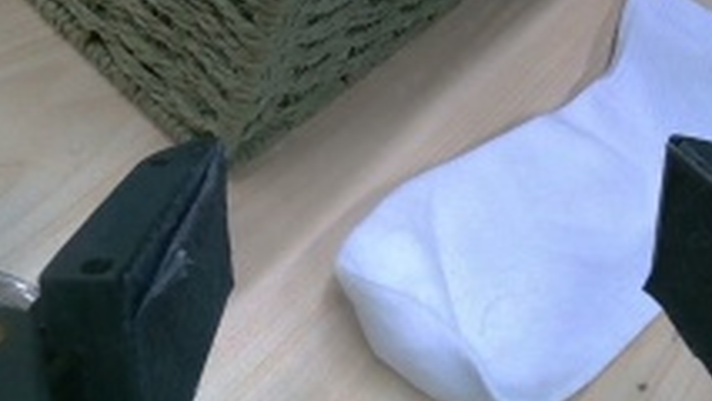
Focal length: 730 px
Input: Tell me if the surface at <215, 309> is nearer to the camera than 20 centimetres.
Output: yes
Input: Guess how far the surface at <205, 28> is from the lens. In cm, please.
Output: Somewhere near 17.9 centimetres.
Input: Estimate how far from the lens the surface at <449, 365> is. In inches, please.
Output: I'd say 7.4 inches.
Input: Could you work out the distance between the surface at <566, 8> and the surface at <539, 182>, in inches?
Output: Estimated: 4.2 inches.
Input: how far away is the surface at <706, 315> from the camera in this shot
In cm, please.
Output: About 8.7 centimetres.
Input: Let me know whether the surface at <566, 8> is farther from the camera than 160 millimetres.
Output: yes
